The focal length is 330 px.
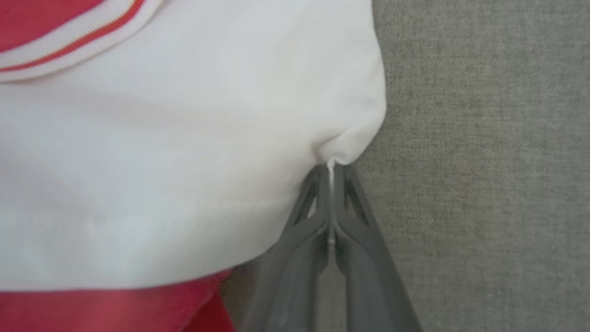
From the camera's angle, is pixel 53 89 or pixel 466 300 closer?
pixel 466 300

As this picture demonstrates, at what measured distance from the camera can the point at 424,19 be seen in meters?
0.099

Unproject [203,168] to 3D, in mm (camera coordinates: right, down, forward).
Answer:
(-26, 0, 101)

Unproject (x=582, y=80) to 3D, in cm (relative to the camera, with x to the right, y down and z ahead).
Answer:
(8.3, -2.5, 8.4)

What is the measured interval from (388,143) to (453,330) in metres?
0.055

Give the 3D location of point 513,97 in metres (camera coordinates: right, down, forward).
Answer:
(0.064, -0.020, 0.089)

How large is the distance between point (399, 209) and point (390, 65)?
0.045 meters

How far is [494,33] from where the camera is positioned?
0.302 feet

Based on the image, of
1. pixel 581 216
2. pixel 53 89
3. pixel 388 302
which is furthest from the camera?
pixel 53 89

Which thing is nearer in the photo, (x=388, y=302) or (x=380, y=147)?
(x=388, y=302)

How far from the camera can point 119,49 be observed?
0.110 metres

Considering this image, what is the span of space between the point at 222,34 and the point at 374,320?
0.089m

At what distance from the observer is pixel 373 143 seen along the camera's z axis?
99 mm

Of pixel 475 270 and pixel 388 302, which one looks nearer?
pixel 388 302

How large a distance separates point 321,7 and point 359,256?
7.5 cm

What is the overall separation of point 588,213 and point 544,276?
0.021 meters

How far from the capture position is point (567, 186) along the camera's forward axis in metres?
0.083

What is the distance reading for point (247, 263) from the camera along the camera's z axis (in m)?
0.106

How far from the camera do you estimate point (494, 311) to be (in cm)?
8.8

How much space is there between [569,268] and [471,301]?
2.8cm

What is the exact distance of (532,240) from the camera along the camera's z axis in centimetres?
8.5

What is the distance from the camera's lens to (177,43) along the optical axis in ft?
0.350

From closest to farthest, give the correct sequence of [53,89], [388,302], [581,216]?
[388,302] < [581,216] < [53,89]
